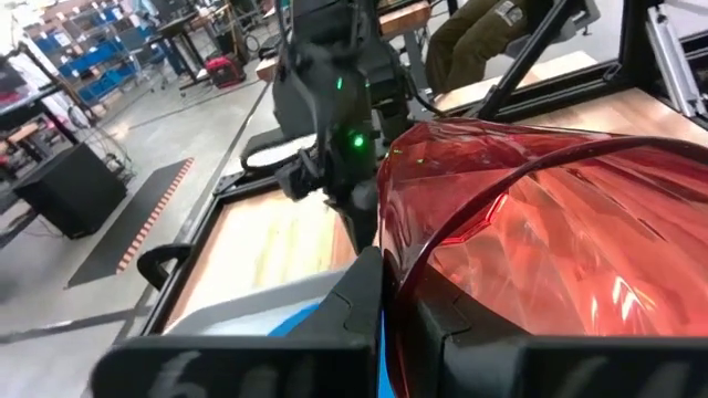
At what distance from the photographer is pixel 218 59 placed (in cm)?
491.8

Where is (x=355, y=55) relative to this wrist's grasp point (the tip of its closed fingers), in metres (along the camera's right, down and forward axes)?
(-0.011, -0.158, 0.231)

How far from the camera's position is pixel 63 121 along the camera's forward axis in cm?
364.8

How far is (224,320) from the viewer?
0.458 meters

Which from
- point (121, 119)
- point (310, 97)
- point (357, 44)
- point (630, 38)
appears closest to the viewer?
point (310, 97)

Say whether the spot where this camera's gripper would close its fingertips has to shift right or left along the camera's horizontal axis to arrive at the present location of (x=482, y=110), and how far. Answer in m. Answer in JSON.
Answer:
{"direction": "right", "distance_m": 0.192}

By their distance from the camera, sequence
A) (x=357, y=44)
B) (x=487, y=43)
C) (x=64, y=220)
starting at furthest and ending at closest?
(x=64, y=220), (x=487, y=43), (x=357, y=44)

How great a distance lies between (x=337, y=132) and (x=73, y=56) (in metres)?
5.709

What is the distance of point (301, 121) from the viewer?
32.4cm

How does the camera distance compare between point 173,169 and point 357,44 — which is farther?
point 173,169

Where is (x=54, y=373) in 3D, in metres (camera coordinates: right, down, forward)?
(-1.533, 0.871, 1.804)

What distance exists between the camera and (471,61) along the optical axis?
1.683 metres

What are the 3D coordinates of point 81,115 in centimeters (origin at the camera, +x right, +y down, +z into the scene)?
(-320.4, -100.8, 412.8)

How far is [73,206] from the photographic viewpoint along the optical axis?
279.7 cm

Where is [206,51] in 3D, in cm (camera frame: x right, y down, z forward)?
(-234.0, -235.0, 555.2)

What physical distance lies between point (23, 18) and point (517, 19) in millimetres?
5265

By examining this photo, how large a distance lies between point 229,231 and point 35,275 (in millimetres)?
3069

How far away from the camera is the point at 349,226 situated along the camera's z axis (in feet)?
1.375

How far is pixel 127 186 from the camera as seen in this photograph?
3.512 meters

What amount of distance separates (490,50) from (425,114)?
128.0 centimetres

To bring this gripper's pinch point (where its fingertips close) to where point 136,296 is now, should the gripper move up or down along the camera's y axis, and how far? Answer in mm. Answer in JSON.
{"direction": "down", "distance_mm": 535}

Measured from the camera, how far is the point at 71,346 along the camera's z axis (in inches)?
75.84

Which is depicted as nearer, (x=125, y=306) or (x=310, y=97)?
(x=310, y=97)

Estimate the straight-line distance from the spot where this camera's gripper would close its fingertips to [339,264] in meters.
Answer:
0.369

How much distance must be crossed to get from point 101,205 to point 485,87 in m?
3.392

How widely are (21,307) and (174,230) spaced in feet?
3.654
